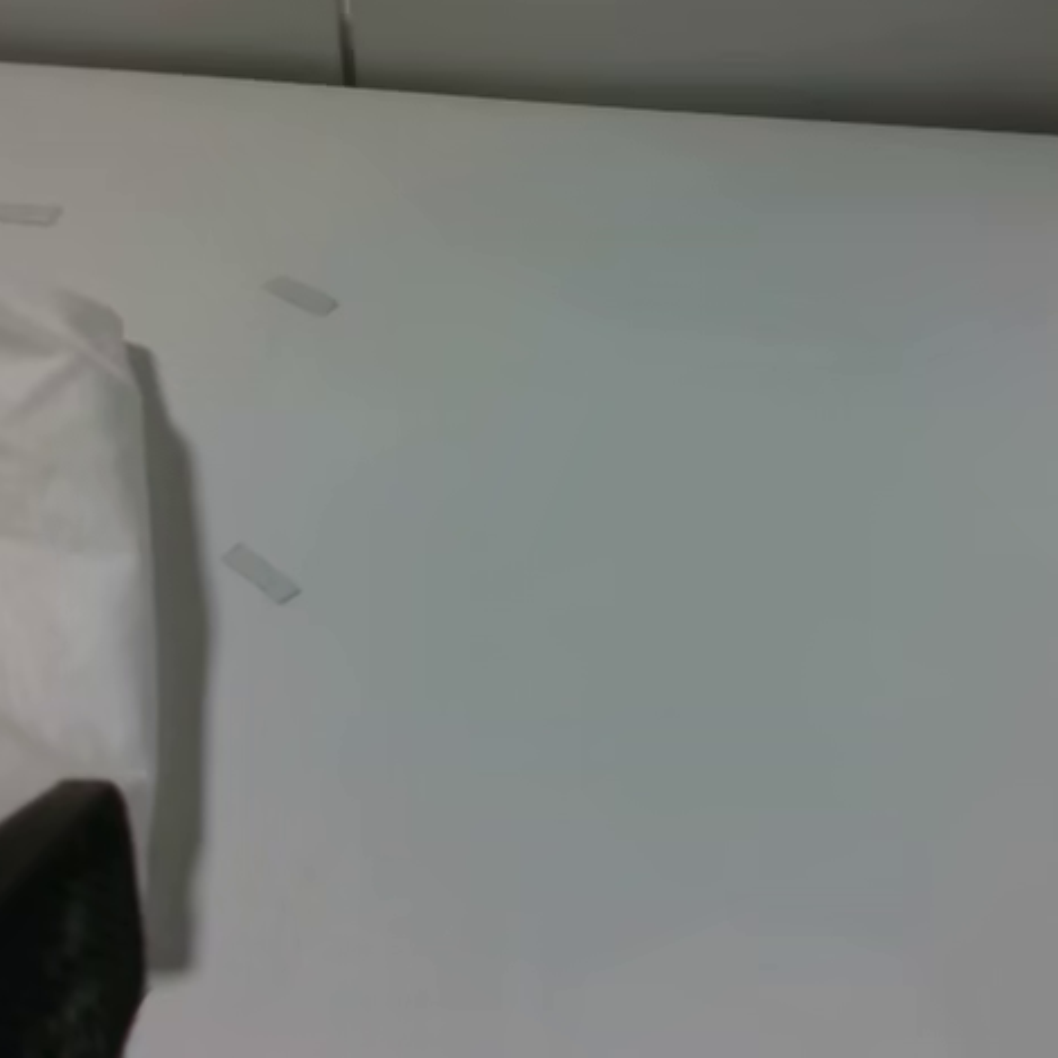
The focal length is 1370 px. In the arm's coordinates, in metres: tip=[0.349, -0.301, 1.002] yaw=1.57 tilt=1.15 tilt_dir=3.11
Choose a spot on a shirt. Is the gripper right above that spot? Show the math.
Shirt: at (7, 541)
Going straight down, the gripper lands: below the picture
Gap right in the picture ≈ -0.176 m
Gap up in the picture ≈ 0.252 m
Picture right, in the arm's axes = (cos(yaw), sin(yaw)) = (cos(1.57), sin(1.57)) = (0.001, 1.000)
Picture up, in the arm's axes = (-sin(yaw), cos(yaw)) = (-1.000, 0.001)
Move = gap right · picture right + gap up · picture up = -0.176 · (0.001, 1.000) + 0.252 · (-1.000, 0.001) = (-0.252, -0.176) m
Target = tip + move = (0.349, -0.301) + (-0.252, -0.176) = (0.097, -0.477) m
Length of the move = √((-0.252)² + (-0.176)²) = 0.307 m
Lined up (within 0.02 m)? 0.307 ≥ 0.02, so no
